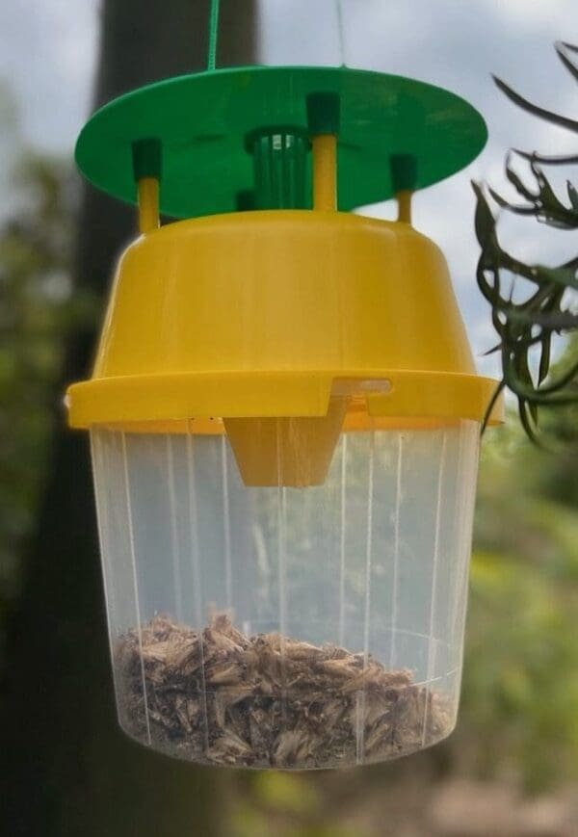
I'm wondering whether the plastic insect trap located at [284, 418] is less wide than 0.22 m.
Yes.
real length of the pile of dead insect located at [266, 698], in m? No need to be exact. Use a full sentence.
From one end to the other, the pile of dead insect located at [266, 698] is roughly 0.12 m.
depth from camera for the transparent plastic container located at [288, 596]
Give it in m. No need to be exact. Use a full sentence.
From where the picture was taken, the transparent plastic container located at [288, 596] is about 0.62 m away.
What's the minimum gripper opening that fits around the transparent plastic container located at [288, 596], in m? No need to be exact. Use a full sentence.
The transparent plastic container located at [288, 596] has a width of 0.14 m.
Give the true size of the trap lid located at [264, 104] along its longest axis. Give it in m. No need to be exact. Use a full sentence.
End to end, the trap lid located at [264, 104] spans about 0.15 m.
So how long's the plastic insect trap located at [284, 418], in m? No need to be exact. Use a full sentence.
The true length of the plastic insect trap located at [284, 418], not its pixel size, is 0.26 m.
